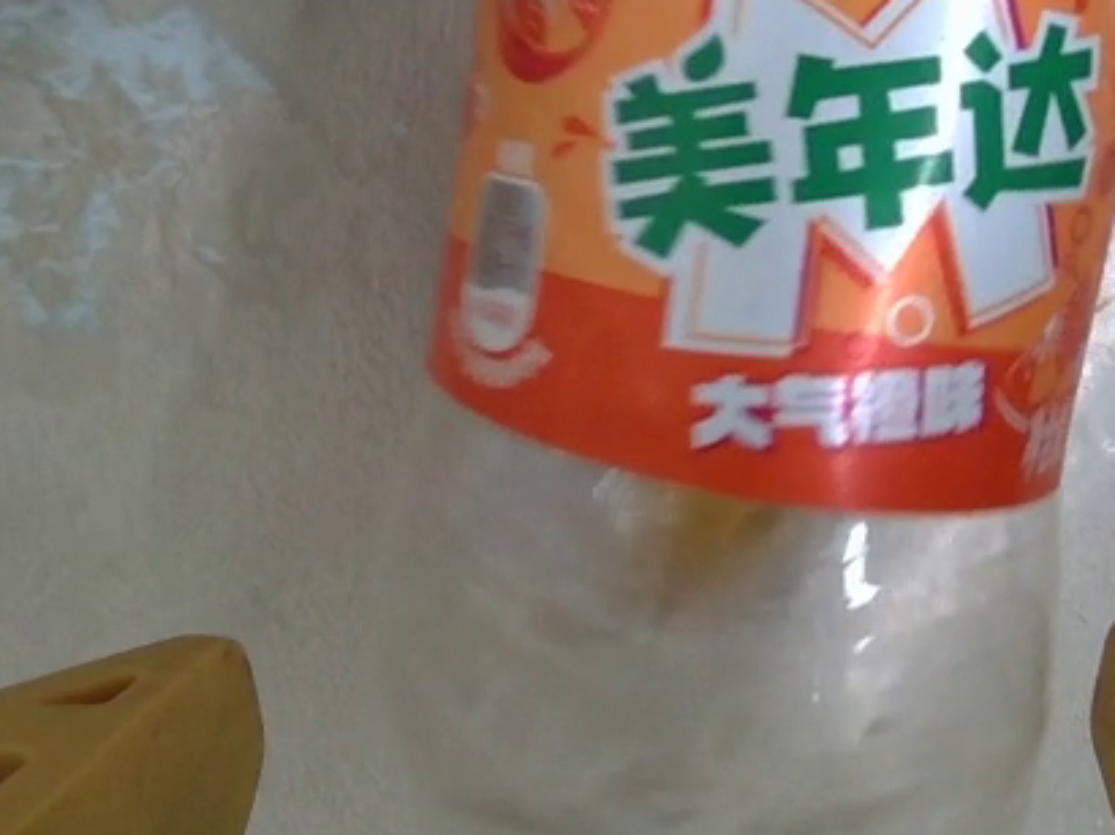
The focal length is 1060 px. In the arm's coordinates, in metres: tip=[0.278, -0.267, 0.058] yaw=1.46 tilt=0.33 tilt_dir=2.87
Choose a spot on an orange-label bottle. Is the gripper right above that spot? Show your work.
Orange-label bottle: pixel (798, 129)
Spot straight below the gripper: (650, 526)
Gap right in the picture ~ 0.007 m
Gap up in the picture ~ 0.048 m
Picture right, in the arm's axes = (cos(yaw), sin(yaw)) = (cos(1.46), sin(1.46)) = (0.111, 0.994)
Picture up, in the arm's axes = (-sin(yaw), cos(yaw)) = (-0.994, 0.111)
Move = gap right * picture right + gap up * picture up = 0.007 * (0.111, 0.994) + 0.048 * (-0.994, 0.111) = (-0.047, 0.012) m
Target = tip + move = (0.278, -0.267) + (-0.047, 0.012) = (0.231, -0.255) m
Length of the move = sqrt((-0.047)**2 + 0.012**2) = 0.049 m
Lined up (within 0.02 m)? 0.049 >= 0.02, so no
